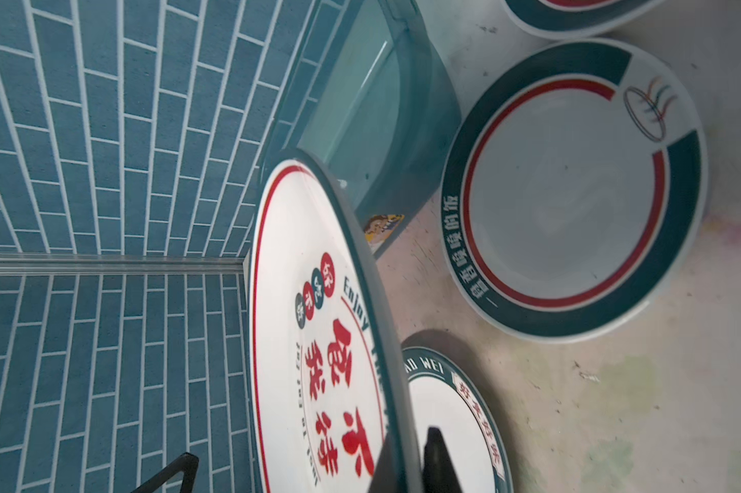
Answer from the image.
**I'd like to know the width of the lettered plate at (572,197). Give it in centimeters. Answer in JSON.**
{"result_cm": 17.4}

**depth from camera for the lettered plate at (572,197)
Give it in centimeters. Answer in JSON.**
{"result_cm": 23.0}

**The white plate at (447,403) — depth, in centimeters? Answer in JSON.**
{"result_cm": 31.1}

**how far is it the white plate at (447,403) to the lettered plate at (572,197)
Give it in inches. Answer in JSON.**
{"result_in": 7.7}

